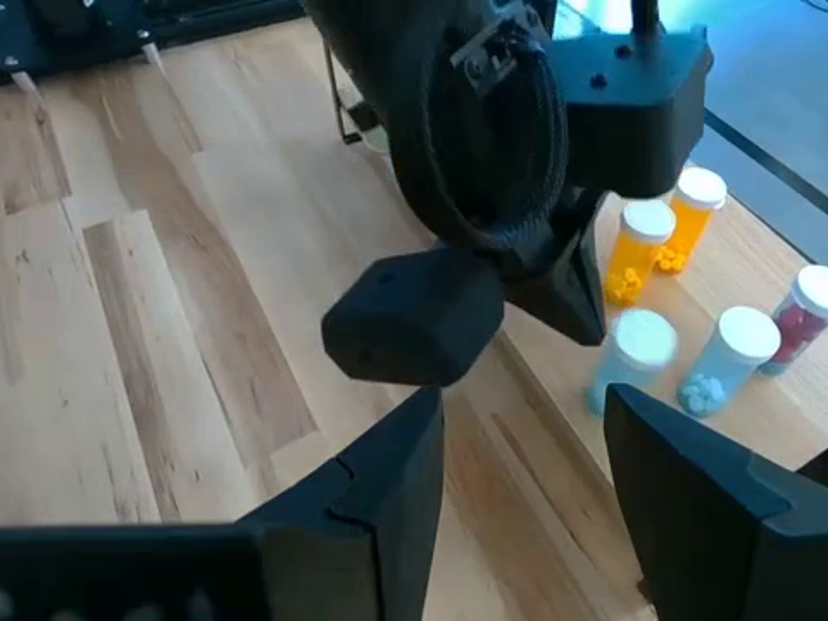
Along the approach direction, how far must the gripper still advance to reach the white cap at (x=823, y=292)?
5.7 inches

What about the bottle at (x=742, y=344), within 10 inches of the jaw tips? True or false?
True

how much do we shift the wrist sideways to center the fingers on the white cap at (x=823, y=292)
Right by 5.7 inches

